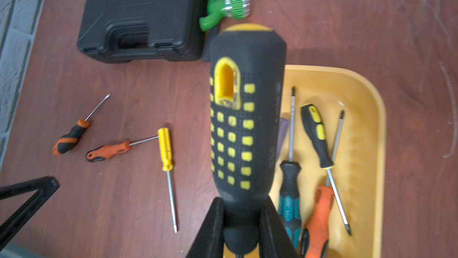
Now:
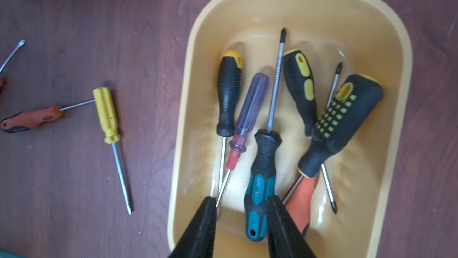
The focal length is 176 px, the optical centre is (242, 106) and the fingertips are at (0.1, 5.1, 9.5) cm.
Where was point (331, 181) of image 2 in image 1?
[344, 205]
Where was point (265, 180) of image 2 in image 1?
[293, 201]
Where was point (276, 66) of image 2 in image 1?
[291, 112]
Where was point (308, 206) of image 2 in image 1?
[326, 225]
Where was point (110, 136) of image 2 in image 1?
[166, 165]
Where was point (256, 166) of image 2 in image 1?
[283, 190]
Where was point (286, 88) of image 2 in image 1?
[303, 130]
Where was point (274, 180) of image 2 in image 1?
[298, 201]
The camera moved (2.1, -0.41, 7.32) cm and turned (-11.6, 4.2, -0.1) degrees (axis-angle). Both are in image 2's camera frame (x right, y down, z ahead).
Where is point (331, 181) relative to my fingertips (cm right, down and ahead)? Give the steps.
In image 1: (344, 205)
Lens distortion: small, but non-square pixels can throw off triangulation
Estimated depth ≈ 18.9 cm
Right of the camera ≈ 9.6 cm
Down from the camera ≈ 7.5 cm
From the fingertips = (right, down, depth) - fingertips = (9.6, 7.5, 18.9) - (0.1, 5.1, 9.5) = (9.5, 2.4, 9.4) cm
Between the fingers? no
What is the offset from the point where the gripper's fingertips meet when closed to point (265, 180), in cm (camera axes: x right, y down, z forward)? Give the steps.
In image 1: (293, 201)
Lens distortion: small, but non-square pixels can throw off triangulation
Estimated depth ≈ 17.4 cm
Right of the camera ≈ 2.3 cm
Down from the camera ≈ 6.8 cm
From the fingertips = (right, down, depth) - fingertips = (2.3, 6.8, 17.4) - (0.1, 5.1, 9.5) = (2.2, 1.7, 7.9) cm
Between the fingers? no
